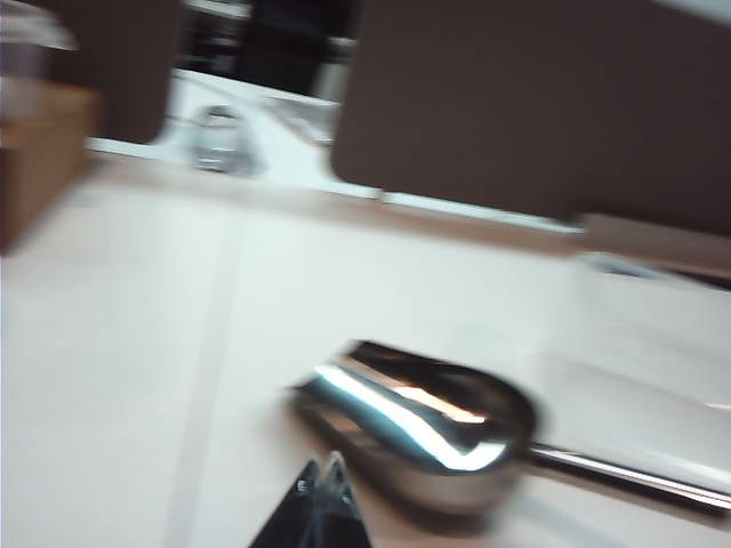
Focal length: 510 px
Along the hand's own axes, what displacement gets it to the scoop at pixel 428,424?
4.8 centimetres right; 3.8 centimetres down; 7.4 centimetres forward

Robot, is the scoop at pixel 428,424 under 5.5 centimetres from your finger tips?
Nope

